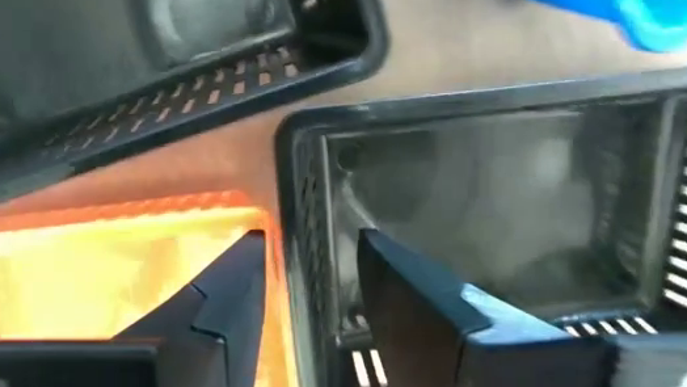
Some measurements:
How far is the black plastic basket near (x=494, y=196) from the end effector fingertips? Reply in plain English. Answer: Close to 9.0 centimetres.
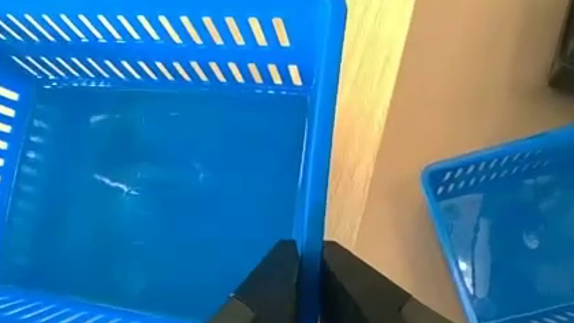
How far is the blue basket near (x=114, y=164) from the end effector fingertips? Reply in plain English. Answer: Close to 12.9 centimetres.
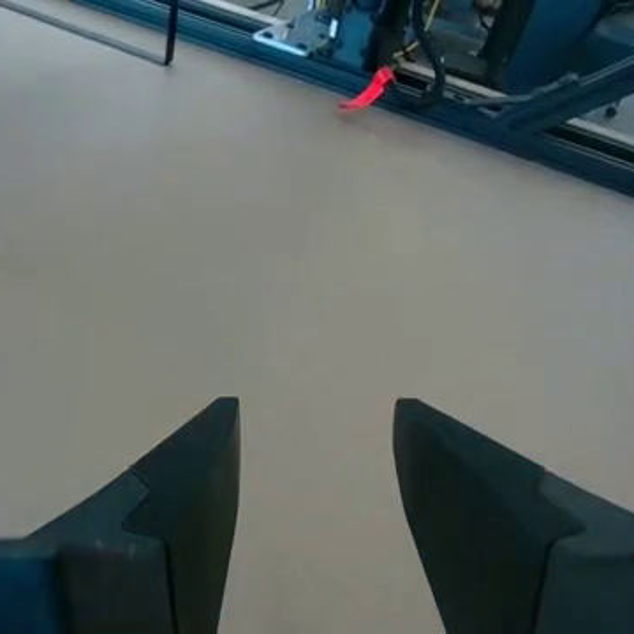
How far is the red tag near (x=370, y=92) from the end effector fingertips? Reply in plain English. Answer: Close to 35.9 centimetres.
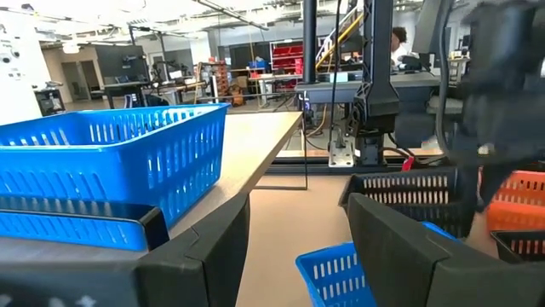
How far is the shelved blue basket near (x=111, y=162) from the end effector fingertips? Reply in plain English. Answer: Close to 7.7 centimetres.
